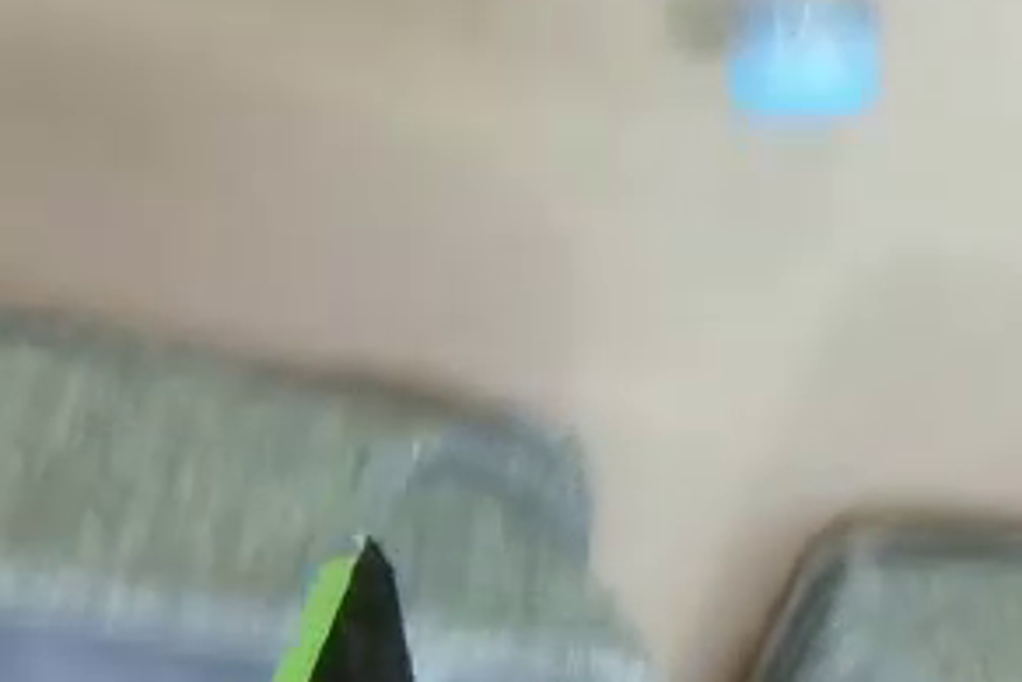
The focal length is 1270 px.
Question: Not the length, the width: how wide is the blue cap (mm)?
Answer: 29 millimeters

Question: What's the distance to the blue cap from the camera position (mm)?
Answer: 252 millimeters

